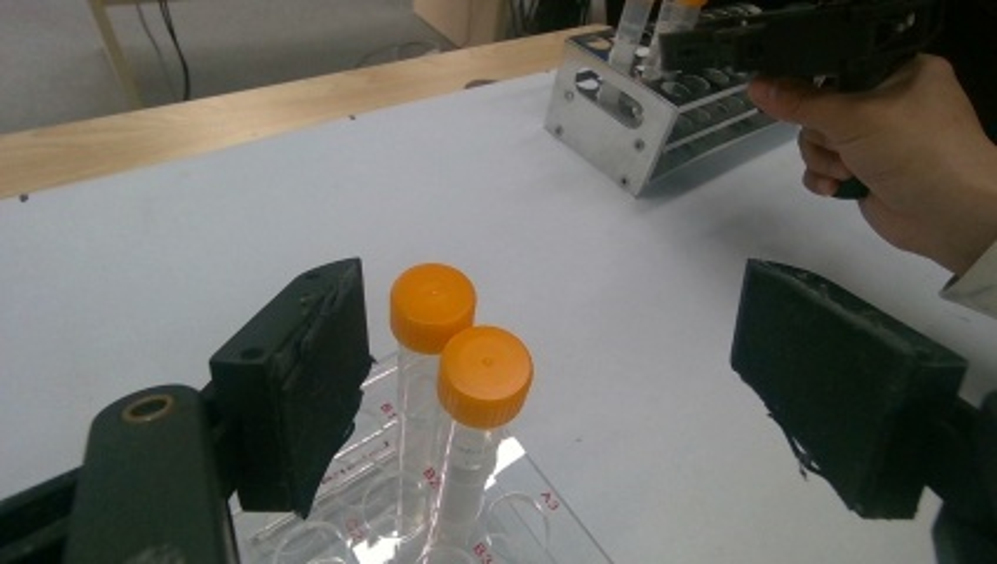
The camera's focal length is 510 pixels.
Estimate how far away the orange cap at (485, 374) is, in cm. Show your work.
Real span ~ 2.2 cm
Endpoints: (485, 327), (485, 428)
Apparent span = 428 - 327 = 101 px
Distance = focal length * real span / apparent span = 510 * 2.2 / 101 = 11.1 cm
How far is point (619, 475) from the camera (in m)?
0.224
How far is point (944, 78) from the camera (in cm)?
24.9
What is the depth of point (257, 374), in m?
0.064
